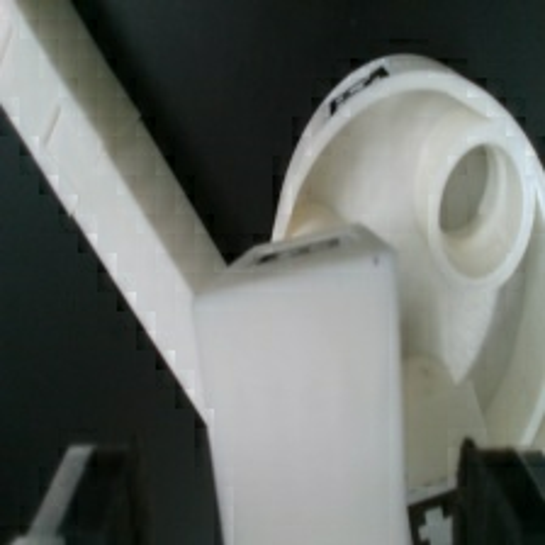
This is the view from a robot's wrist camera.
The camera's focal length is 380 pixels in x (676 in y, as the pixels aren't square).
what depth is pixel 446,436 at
13.0 cm.
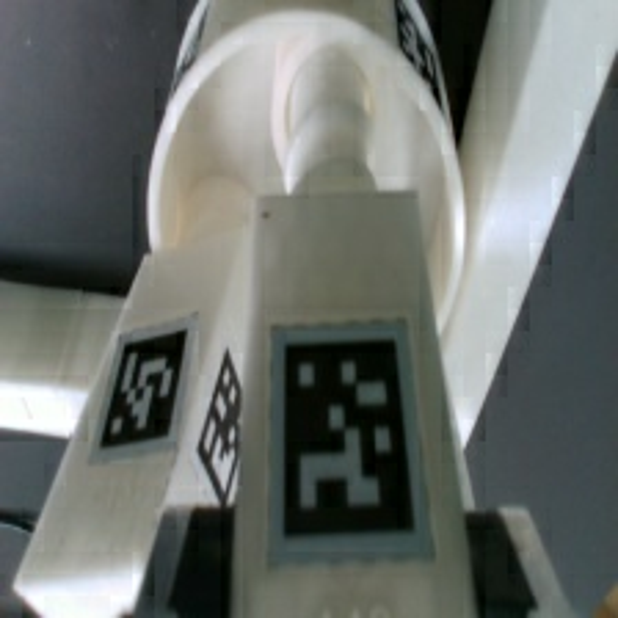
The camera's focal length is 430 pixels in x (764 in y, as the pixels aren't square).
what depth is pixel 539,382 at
21.9 cm.
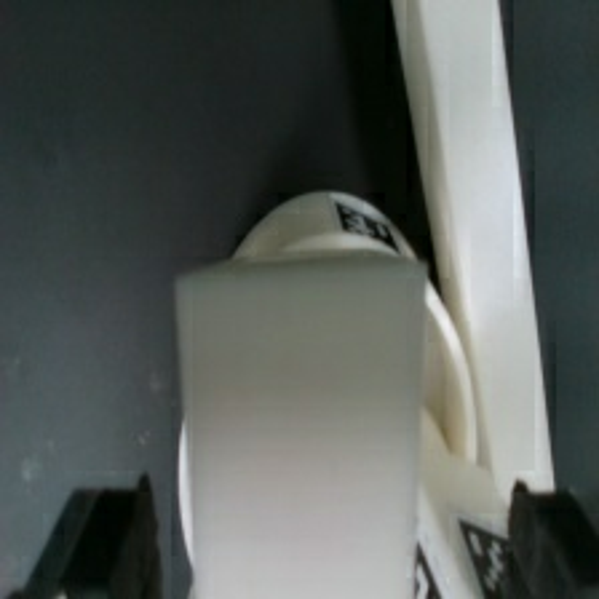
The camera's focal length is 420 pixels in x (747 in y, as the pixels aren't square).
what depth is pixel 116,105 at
14.3 cm.
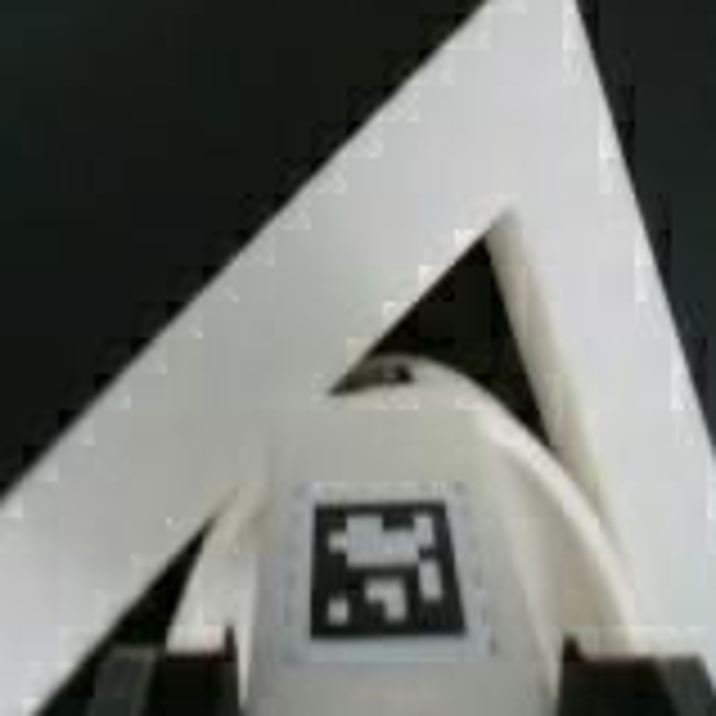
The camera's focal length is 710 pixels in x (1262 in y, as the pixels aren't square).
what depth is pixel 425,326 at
15.9 cm.
